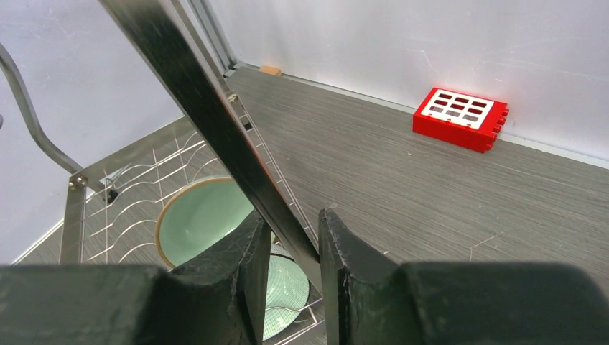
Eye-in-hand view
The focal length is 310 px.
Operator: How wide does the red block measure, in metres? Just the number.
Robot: 0.07
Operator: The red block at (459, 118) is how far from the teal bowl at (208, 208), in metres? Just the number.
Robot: 0.32
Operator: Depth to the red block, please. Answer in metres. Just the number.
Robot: 0.39
